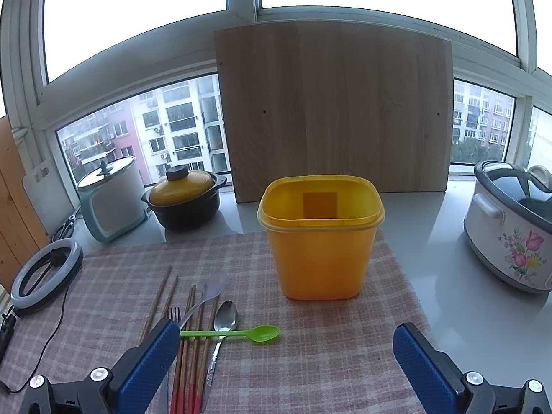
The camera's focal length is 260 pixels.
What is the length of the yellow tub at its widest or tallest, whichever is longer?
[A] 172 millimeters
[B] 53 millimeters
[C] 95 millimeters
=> A
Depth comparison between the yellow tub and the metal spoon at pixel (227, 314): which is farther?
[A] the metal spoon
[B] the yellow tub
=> A
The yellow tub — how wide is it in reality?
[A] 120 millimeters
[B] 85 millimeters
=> A
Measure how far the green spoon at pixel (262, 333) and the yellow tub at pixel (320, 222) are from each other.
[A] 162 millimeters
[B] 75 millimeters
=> A
